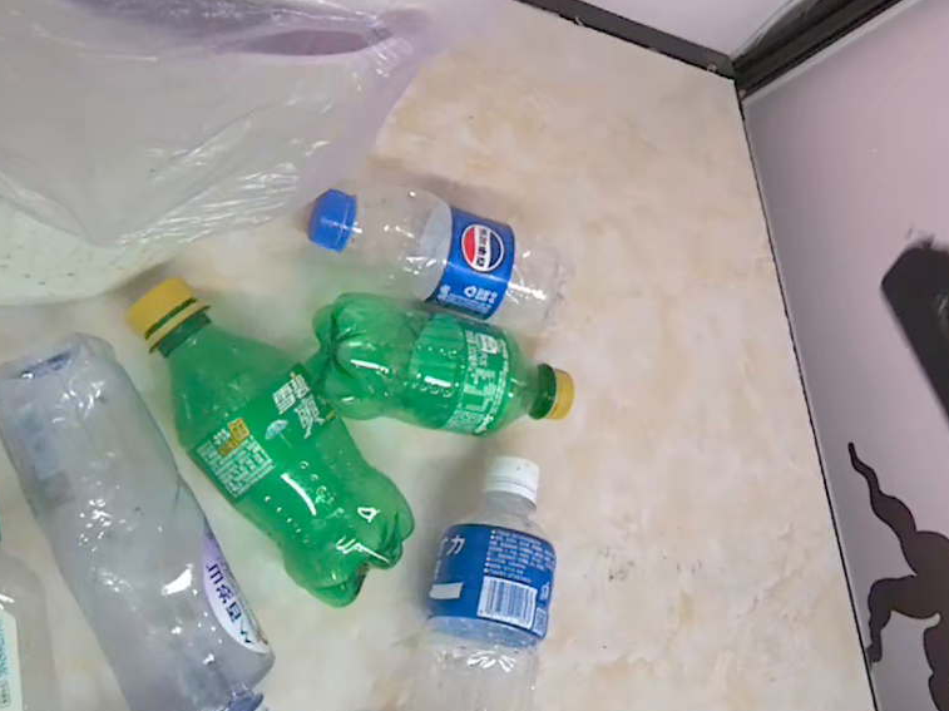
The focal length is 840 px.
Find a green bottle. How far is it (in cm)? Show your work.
Location: (261, 435)
Endpoints: (147, 292), (377, 567)
Size in pixels = sqrt((377 - 147)**2 + (567 - 292)**2) = 359 px
Real size ~ 15.7 cm
Depth = focal length * real size / size in pixels = 840 * 15.7 / 359 = 36.7 cm
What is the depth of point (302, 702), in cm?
40.8
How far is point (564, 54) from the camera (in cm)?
67.9
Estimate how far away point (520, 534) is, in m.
0.443
